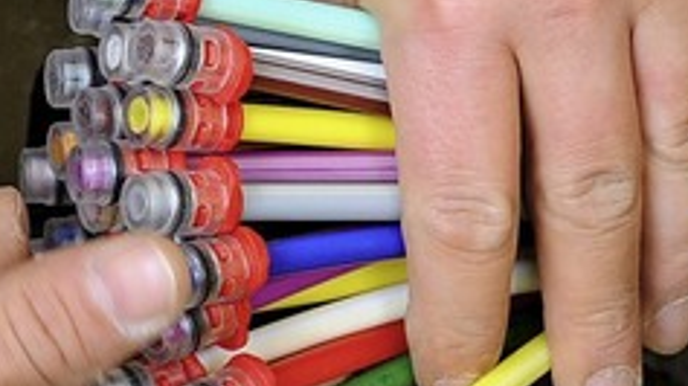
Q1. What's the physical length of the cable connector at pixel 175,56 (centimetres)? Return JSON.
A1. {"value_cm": 3.4}

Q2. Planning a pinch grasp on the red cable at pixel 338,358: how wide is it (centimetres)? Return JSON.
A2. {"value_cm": 0.9}

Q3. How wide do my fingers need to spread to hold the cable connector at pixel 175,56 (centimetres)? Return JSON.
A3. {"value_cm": 1.3}

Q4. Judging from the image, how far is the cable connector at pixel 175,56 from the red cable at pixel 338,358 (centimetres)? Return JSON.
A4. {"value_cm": 9.4}

